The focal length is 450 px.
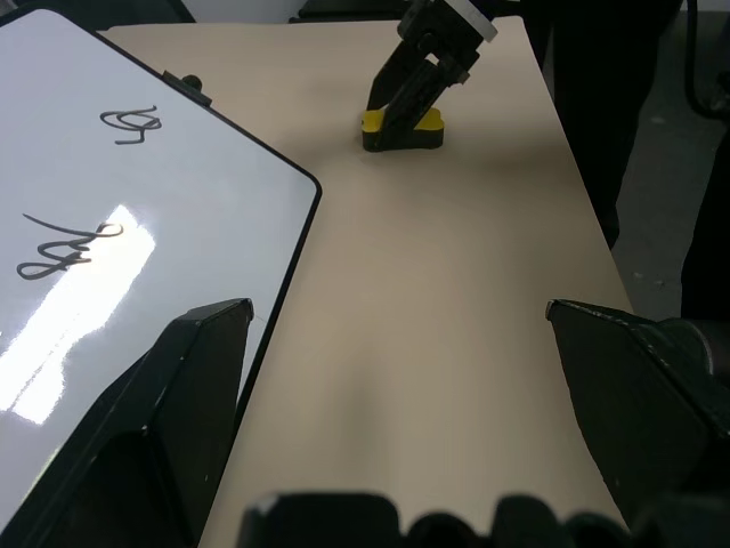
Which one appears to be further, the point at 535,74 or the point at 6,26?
the point at 535,74

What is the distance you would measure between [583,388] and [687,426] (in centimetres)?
2.7

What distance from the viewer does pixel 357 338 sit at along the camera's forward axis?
9.63 inches

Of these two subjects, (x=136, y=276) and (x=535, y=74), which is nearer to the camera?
(x=136, y=276)

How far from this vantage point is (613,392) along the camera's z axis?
77mm

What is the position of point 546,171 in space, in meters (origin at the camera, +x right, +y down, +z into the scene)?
(0.137, -0.080, 0.338)

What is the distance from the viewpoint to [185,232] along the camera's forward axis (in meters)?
0.234

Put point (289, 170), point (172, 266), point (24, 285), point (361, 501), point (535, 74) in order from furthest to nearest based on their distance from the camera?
1. point (535, 74)
2. point (289, 170)
3. point (172, 266)
4. point (24, 285)
5. point (361, 501)

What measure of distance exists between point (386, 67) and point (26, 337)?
1.020 ft

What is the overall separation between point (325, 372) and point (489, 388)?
8.2 cm

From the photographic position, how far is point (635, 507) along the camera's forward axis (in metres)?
0.071

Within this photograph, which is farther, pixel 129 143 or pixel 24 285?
pixel 129 143

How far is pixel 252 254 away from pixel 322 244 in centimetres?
5.4

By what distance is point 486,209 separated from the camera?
1.027 ft

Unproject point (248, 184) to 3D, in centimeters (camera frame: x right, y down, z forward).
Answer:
(-7.3, -5.8, 27.9)

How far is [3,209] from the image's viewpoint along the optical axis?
7.29 inches

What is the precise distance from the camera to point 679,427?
6.2 cm

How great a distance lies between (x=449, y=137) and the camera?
1.231 feet

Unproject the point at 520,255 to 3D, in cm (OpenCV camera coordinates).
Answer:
(9.8, -1.4, 28.3)

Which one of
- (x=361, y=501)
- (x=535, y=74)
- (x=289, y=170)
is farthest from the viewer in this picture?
(x=535, y=74)

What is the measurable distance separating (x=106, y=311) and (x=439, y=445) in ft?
0.517

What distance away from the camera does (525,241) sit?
11.43 inches

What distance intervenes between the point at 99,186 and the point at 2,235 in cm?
4.9
